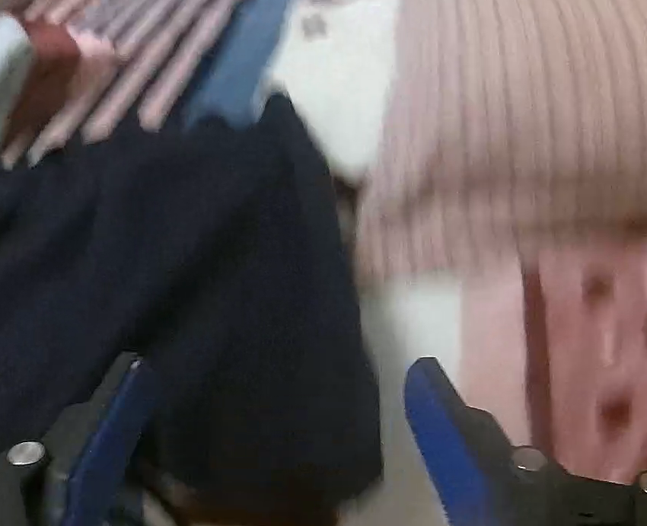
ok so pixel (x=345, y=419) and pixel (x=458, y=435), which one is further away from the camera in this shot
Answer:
pixel (x=345, y=419)
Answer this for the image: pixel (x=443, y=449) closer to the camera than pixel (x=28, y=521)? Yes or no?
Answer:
No.
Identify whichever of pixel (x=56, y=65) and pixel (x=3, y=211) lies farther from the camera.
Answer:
pixel (x=56, y=65)
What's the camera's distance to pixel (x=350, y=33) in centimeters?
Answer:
40.8
